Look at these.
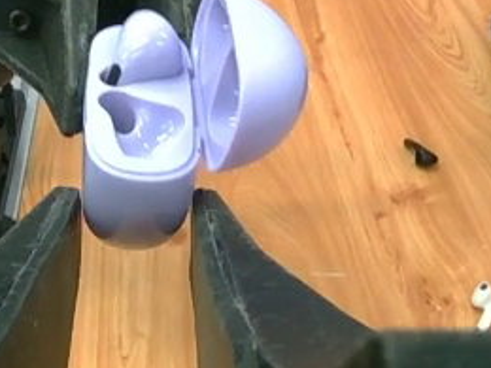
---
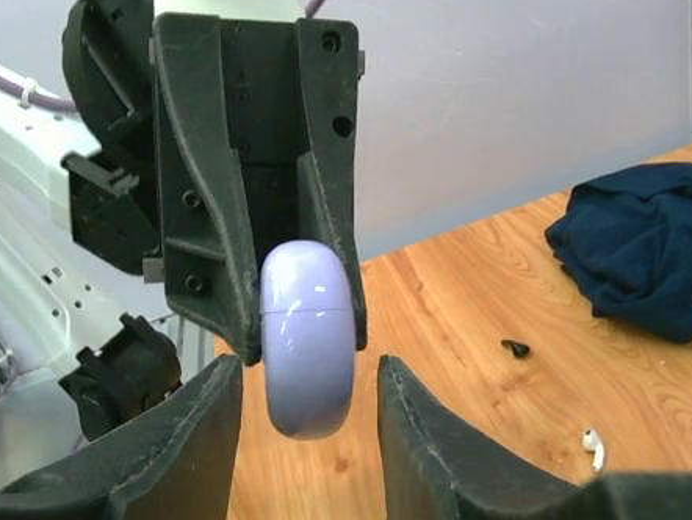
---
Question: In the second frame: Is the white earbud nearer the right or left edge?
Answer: right

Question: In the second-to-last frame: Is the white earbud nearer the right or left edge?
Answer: left

